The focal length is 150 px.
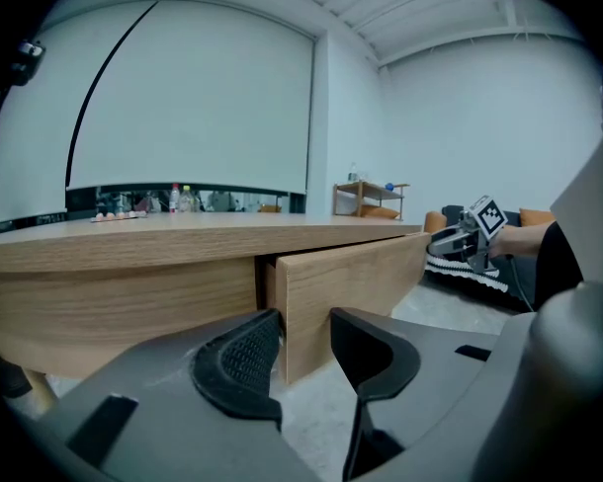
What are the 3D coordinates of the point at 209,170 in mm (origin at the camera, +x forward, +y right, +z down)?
(783, -574, -437)

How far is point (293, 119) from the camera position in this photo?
3.316ft

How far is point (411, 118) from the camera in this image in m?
1.166

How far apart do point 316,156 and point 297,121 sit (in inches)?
13.82

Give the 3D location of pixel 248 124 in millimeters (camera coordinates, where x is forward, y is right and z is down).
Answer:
(841, -368, -807)

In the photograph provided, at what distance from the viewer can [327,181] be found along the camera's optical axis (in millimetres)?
1056

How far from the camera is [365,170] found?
1277mm

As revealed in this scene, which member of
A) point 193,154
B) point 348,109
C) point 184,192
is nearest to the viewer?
point 184,192

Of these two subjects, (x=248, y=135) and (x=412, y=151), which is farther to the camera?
(x=412, y=151)

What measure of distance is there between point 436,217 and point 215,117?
1.596 meters

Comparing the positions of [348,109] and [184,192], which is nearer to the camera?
[184,192]

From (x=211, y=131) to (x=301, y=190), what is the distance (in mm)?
796

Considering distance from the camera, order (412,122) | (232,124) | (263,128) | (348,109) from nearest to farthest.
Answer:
(232,124) < (263,128) < (348,109) < (412,122)

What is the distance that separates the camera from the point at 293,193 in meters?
1.288

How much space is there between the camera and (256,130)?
0.883 m

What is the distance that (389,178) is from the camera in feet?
5.062

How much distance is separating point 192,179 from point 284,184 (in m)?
0.642

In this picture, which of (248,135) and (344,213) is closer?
(248,135)

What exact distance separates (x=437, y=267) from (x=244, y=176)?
140.5 centimetres

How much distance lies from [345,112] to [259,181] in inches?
38.73

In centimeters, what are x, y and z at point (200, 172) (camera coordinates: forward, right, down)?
(75.5, -61.8, -41.7)

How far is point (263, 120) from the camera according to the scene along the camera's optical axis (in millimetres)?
887

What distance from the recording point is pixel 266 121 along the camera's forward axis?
0.903m
